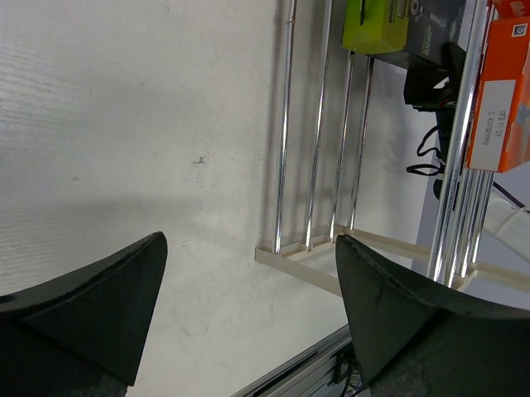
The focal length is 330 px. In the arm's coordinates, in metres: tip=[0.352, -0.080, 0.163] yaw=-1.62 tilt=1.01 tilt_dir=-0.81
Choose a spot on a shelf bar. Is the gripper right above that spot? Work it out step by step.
Shelf bar: at (290, 32)
Where the gripper would land: (115, 194)
Error right in the image ≈ 0.186 m
Error up in the image ≈ 0.147 m
Image right, in the arm's axes = (cos(yaw), sin(yaw)) = (cos(-1.62), sin(-1.62)) = (-0.049, -0.999)
Image up, in the arm's axes = (-sin(yaw), cos(yaw)) = (0.999, -0.049)
Move = error right × image right + error up × image up = 0.186 × (-0.049, -0.999) + 0.147 × (0.999, -0.049) = (0.138, -0.193) m
Target = tip + move = (0.352, -0.080) + (0.138, -0.193) = (0.490, -0.273) m
Length of the move = √(0.138² + (-0.193)²) = 0.237 m
Lined up (within 0.02 m)? 0.237 ≥ 0.02, so no
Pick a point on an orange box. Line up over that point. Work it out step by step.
Orange box: at (501, 123)
Where the gripper would land: (115, 194)
Error right in the image ≈ 0.178 m
Error up in the image ≈ 0.054 m
Image right, in the arm's axes = (cos(yaw), sin(yaw)) = (cos(-1.62), sin(-1.62)) = (-0.049, -0.999)
Image up, in the arm's axes = (-sin(yaw), cos(yaw)) = (0.999, -0.049)
Move = error right × image right + error up × image up = 0.178 × (-0.049, -0.999) + 0.054 × (0.999, -0.049) = (0.045, -0.180) m
Target = tip + move = (0.352, -0.080) + (0.045, -0.180) = (0.397, -0.260) m
Length of the move = √(0.045² + (-0.180)²) = 0.186 m
Lined up before moving (within 0.02 m)? 0.186 ≥ 0.02, so no
